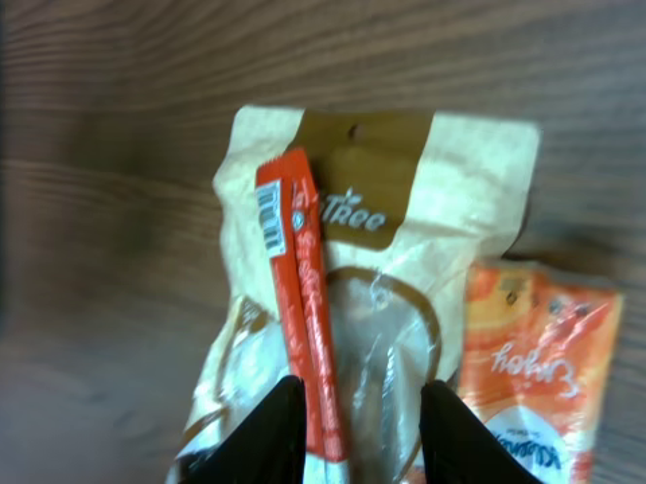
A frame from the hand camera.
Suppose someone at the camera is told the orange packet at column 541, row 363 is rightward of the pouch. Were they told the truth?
yes
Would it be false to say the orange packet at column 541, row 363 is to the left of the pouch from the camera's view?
yes
